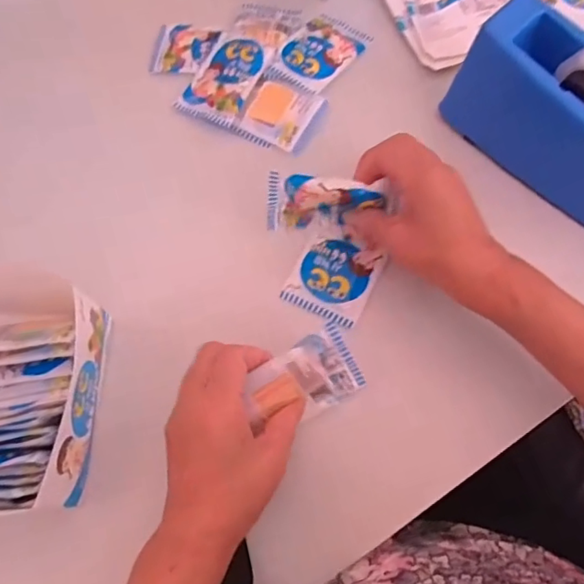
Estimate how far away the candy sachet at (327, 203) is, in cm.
39.1
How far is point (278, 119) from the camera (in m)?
0.46
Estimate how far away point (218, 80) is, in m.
0.47
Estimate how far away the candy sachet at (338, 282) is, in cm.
41.4
